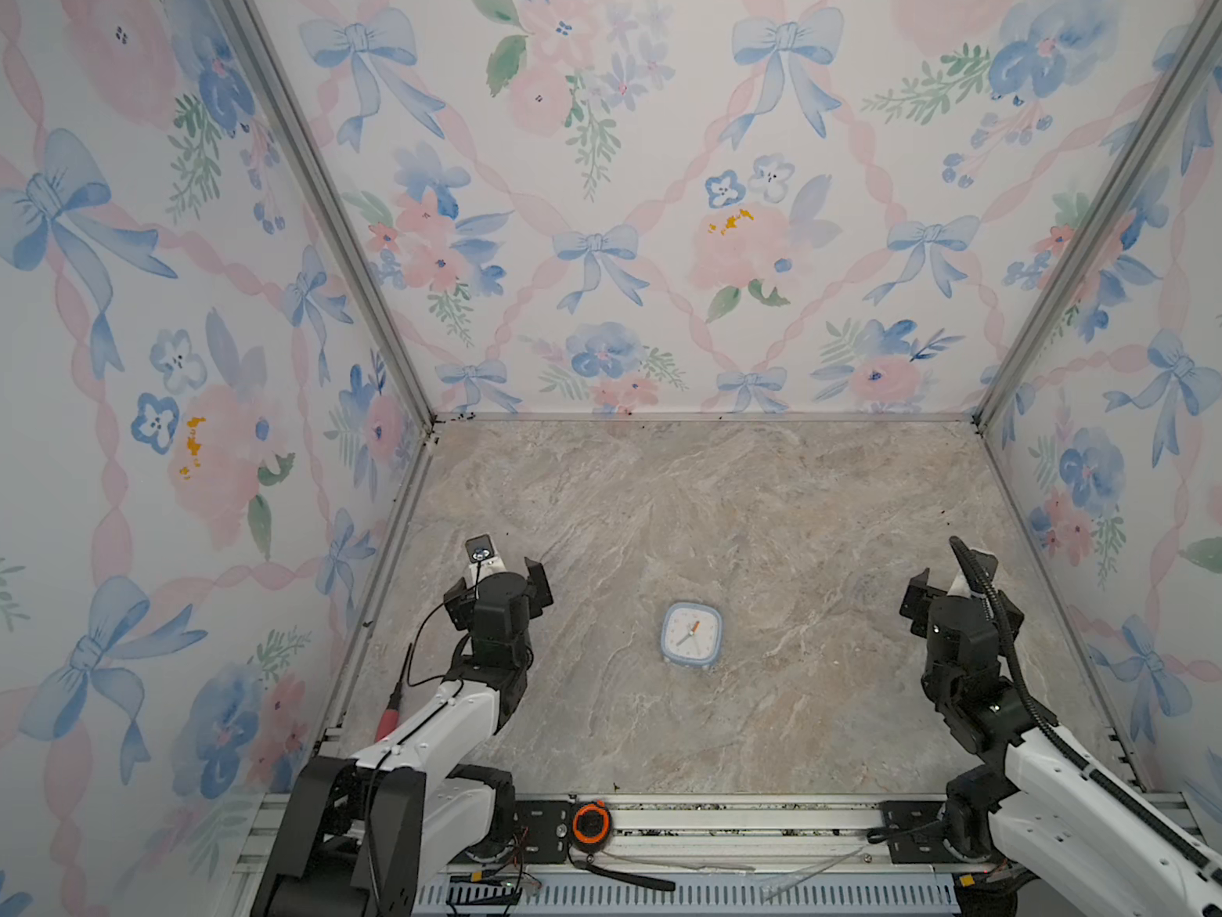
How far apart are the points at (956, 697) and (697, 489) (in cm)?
59.1
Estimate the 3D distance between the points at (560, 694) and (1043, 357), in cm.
105.0
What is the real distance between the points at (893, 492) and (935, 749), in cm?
46.4
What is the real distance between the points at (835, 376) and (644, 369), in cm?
39.1
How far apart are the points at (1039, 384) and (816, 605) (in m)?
0.613
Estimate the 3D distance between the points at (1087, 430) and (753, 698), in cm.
70.9
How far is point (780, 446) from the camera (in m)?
1.194
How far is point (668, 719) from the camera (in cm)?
85.4
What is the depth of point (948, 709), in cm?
64.0
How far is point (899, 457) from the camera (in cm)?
117.8
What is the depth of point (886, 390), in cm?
122.5
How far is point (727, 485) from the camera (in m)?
1.127
